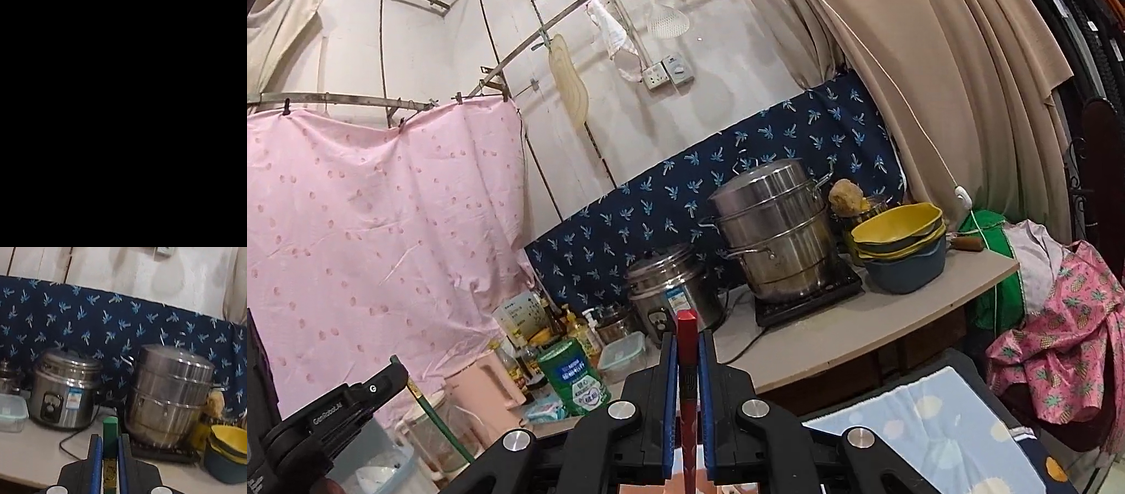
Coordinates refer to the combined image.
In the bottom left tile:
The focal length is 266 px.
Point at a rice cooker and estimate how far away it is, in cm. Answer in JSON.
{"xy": [66, 394], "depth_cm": 87.8}
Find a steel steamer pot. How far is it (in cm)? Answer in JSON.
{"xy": [169, 394], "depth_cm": 81.3}
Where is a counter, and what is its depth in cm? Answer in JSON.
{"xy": [31, 450], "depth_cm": 74.2}
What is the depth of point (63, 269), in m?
1.17
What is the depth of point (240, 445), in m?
0.90
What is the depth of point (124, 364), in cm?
117.1
